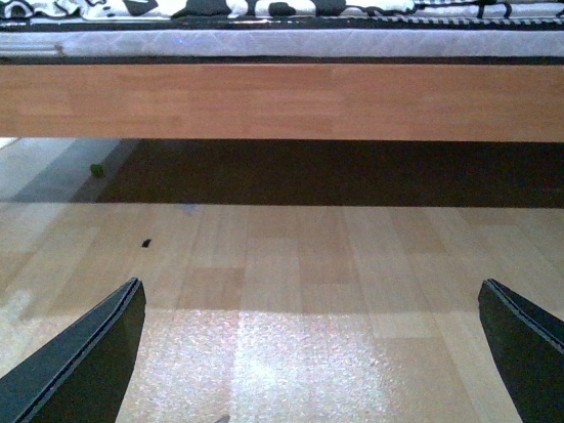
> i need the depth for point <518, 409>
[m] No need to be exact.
about 0.09 meters
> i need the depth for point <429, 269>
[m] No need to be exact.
about 0.94 meters
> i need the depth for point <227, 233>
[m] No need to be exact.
about 1.06 meters
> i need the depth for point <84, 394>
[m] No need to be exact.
about 0.08 meters
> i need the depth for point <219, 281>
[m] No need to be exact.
about 0.91 meters
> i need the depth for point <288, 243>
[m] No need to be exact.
about 1.03 meters
